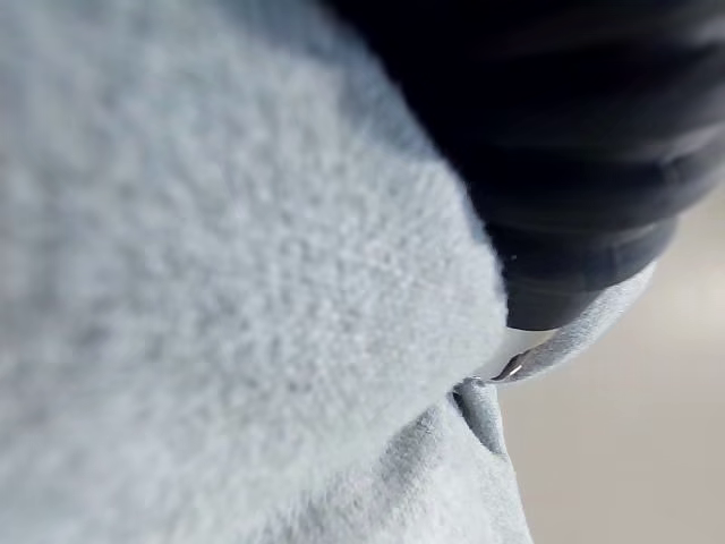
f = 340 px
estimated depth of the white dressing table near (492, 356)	not found
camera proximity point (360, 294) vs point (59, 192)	point (59, 192)
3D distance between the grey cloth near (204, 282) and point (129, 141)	19 mm
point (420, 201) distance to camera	65 mm
